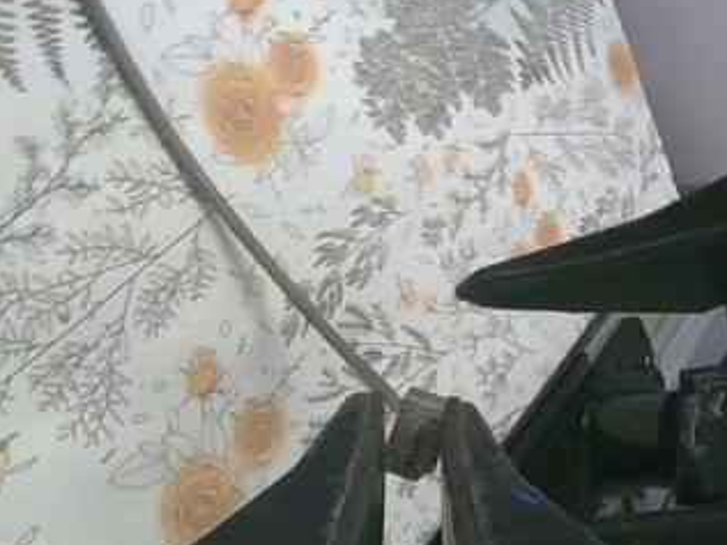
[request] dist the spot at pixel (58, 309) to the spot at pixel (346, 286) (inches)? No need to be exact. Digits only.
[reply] 6
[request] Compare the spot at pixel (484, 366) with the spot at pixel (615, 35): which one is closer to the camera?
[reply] spot at pixel (484, 366)
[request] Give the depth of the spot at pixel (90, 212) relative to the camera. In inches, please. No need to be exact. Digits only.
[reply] 14
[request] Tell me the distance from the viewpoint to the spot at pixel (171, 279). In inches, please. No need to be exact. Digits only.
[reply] 15
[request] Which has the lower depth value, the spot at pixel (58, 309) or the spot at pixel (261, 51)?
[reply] spot at pixel (58, 309)
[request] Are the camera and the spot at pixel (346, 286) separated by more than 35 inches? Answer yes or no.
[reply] no
